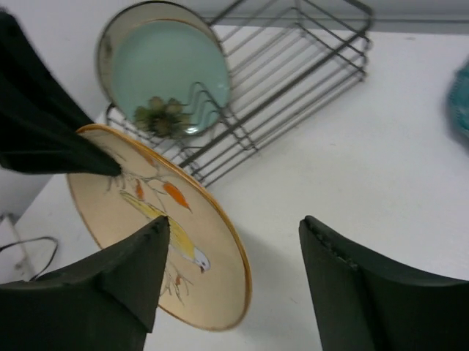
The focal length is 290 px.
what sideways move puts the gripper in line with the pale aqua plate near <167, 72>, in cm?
10.9 to the left

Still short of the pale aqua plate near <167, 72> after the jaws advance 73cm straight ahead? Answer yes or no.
No

